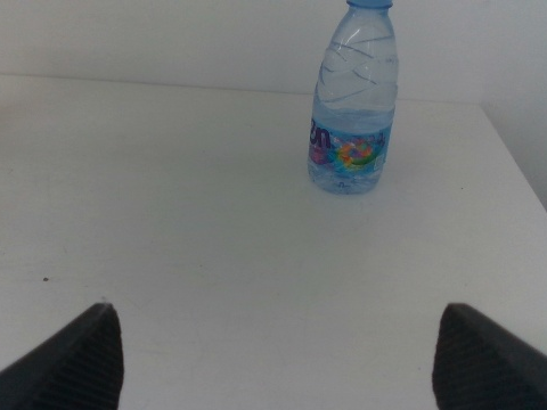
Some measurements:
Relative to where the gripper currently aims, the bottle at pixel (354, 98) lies 7.0 cm right and 1.0 cm up.
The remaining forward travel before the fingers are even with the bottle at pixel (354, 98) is 29.4 cm.
